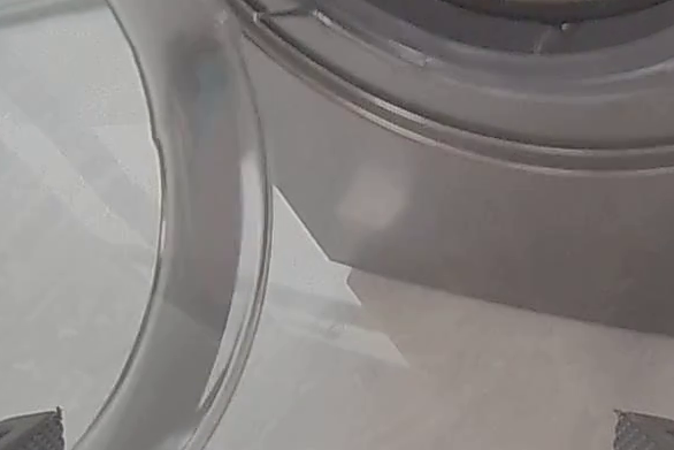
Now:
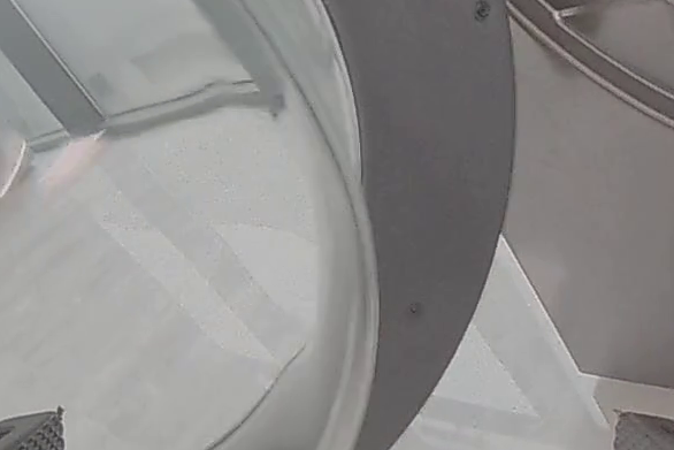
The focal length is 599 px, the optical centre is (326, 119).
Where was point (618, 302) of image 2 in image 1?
[340, 208]
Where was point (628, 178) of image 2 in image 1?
[320, 124]
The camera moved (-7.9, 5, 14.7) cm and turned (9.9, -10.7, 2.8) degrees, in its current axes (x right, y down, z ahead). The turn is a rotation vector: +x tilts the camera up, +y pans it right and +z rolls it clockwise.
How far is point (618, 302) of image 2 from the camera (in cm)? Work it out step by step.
In image 1: (340, 208)
Lens distortion: too large to triangulate
Depth by eye ≈ 37.6 cm
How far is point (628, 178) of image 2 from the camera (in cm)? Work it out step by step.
In image 1: (320, 124)
Lens distortion: too large to triangulate
Depth by eye ≈ 30.0 cm
